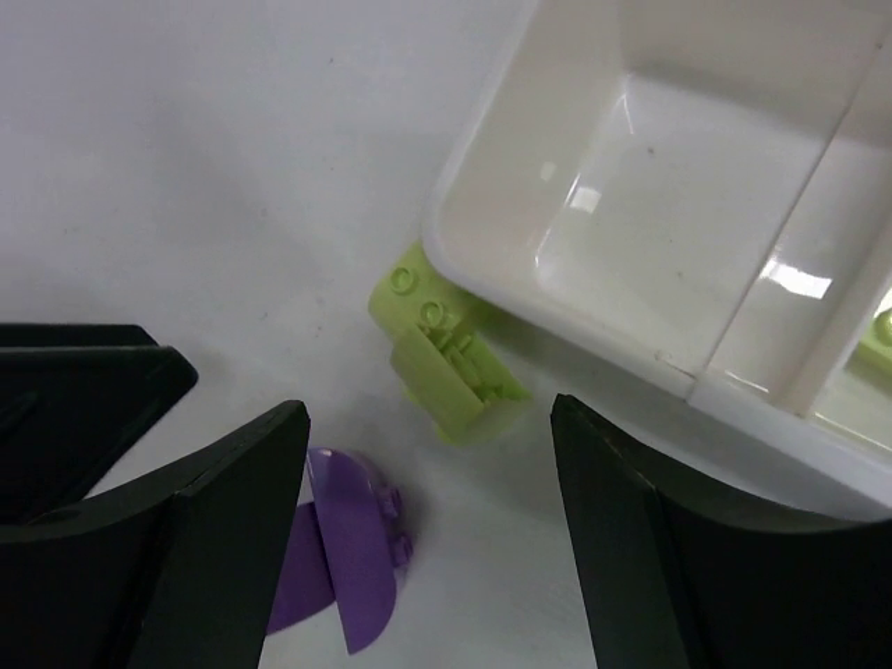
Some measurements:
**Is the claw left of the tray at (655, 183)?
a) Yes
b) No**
a) Yes

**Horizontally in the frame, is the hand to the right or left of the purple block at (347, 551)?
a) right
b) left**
a) right

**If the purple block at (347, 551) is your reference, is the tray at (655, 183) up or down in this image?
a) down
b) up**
b) up

